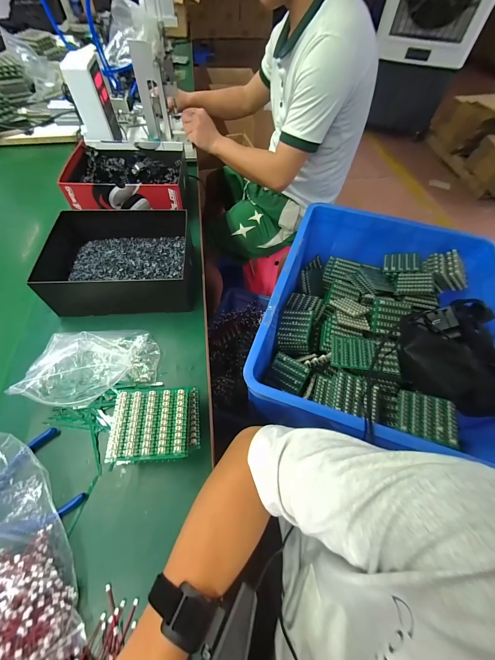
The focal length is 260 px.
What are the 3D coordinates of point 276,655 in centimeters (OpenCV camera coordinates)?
(4.0, 44.2, 35.0)

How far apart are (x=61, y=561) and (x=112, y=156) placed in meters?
0.778

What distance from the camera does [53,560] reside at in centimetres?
27.8

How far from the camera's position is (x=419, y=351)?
50.0 cm

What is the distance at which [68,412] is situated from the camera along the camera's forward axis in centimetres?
36.7

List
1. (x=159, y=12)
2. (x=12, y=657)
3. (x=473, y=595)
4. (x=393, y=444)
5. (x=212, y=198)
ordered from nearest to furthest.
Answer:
(x=473, y=595)
(x=12, y=657)
(x=393, y=444)
(x=159, y=12)
(x=212, y=198)

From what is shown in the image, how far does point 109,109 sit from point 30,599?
0.940 meters

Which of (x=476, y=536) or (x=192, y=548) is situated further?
(x=192, y=548)

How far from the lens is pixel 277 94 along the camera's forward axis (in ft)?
2.534

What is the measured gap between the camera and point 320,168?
2.588ft

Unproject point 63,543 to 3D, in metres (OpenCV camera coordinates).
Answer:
(-0.202, 0.235, 0.282)

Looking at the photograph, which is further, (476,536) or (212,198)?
(212,198)

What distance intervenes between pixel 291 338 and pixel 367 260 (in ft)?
1.337

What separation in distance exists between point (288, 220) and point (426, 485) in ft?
2.816

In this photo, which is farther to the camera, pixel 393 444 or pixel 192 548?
pixel 393 444

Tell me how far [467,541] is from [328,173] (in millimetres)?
899

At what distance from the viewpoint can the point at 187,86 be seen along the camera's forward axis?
1.195 metres

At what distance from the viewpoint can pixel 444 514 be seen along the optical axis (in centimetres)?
15.7

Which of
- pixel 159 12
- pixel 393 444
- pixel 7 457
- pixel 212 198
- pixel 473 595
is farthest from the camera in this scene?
pixel 212 198

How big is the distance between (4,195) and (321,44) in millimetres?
1063

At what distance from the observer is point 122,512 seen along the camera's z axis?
314 mm

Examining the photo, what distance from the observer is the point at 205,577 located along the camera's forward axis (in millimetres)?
244

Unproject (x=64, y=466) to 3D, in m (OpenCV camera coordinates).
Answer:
(-0.243, 0.181, 0.341)
